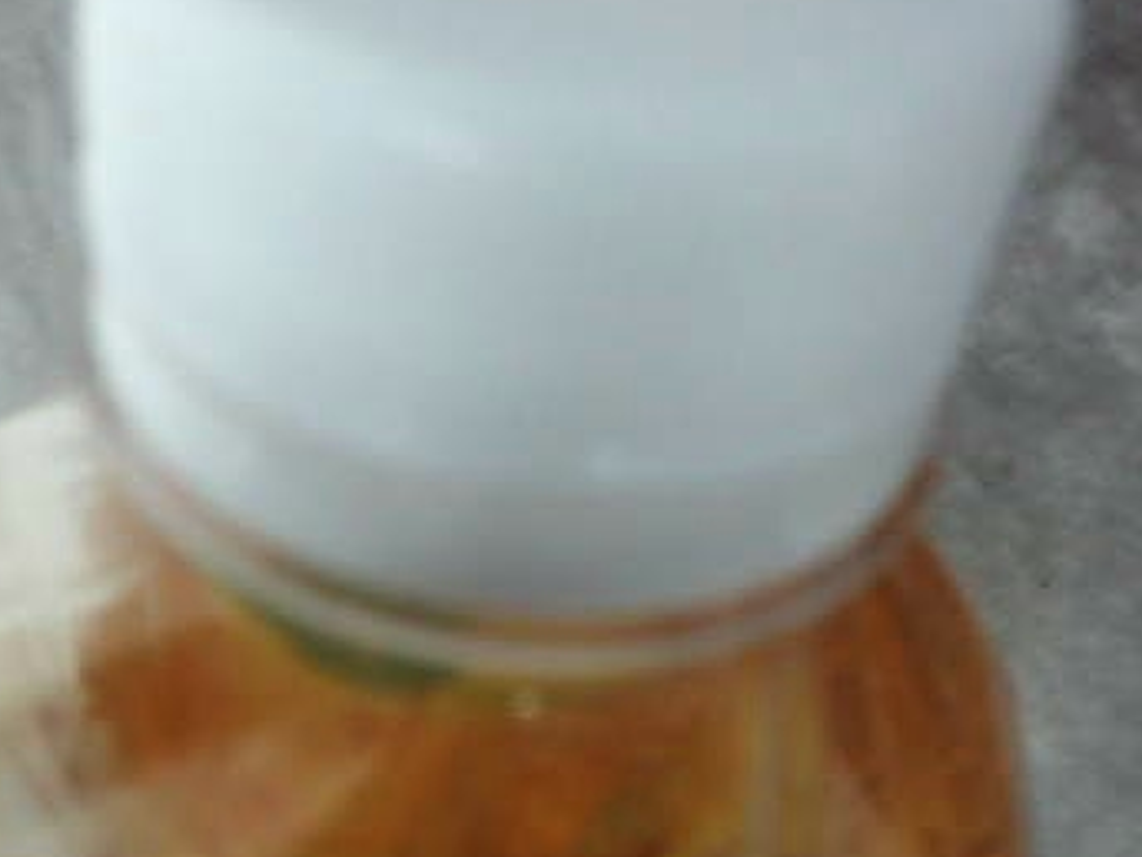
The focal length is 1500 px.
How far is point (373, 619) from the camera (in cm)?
23.9
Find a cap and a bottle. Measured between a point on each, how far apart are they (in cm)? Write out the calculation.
Cap: at (566, 64), depth ≈ 21.5 cm
Bottle: at (413, 762), depth ≈ 13.6 cm
Offset across the image ≈ 8.5 cm
Depth offset = 21.5 − 13.6 = 7.9 cm
Distance = √(offset across the image² + depth offset²) = √(8.5² + 7.9²) = 11.6 cm
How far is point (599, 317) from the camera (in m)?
0.244
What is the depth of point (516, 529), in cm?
25.0
